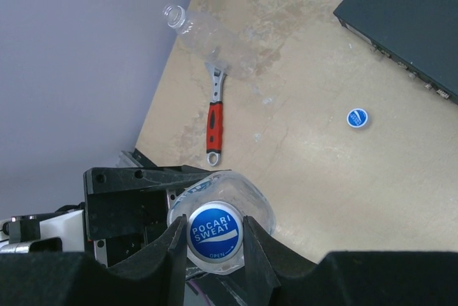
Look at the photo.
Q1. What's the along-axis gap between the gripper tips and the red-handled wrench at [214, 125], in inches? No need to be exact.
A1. The gripper's remaining advance to be level with the red-handled wrench at [214, 125] is 15 inches.

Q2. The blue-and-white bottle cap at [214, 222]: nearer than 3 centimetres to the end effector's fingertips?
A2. yes

